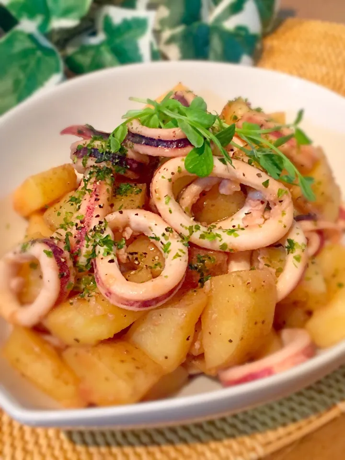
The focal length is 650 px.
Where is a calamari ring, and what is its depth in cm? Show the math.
Location: (232, 230)
Edge pixels: (151, 194), (293, 221)
Apparent span = sqrt((293 - 151)**2 + (221 - 194)**2) = 145 px
Physical span ~ 4.7 cm
Distance = focal length * physical span / apparent span = 650 * 4.7 / 145 = 21.1 cm
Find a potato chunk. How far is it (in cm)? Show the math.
Location: (237, 316)
Edge pixels: (215, 369), (258, 270)
Apparent span = sqrt((258 - 215)**2 + (369 - 270)**2) = 108 px
Physical span ~ 3.4 cm
Distance = focal length * physical span / apparent span = 650 * 3.4 / 108 = 20.5 cm
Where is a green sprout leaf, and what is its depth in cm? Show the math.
Location: (200, 160)
Edge pixels: (196, 174), (206, 141)
Apparent span = sqrt((206 - 196)**2 + (174 - 141)**2) = 34 px
Physical span ~ 1.1 cm
Distance = focal length * physical span / apparent span = 650 * 1.1 / 34 = 21.0 cm
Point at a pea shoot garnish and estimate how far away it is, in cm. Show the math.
Location: (219, 138)
Edge pixels: (125, 113), (312, 179)
Apparent span = sqrt((312 - 125)**2 + (179 - 113)**2) = 198 px
Physical span ~ 6.8 cm
Distance = focal length * physical span / apparent span = 650 * 6.8 / 198 = 22.3 cm
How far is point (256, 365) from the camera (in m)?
0.198
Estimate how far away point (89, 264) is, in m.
0.210
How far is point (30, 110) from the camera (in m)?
0.272
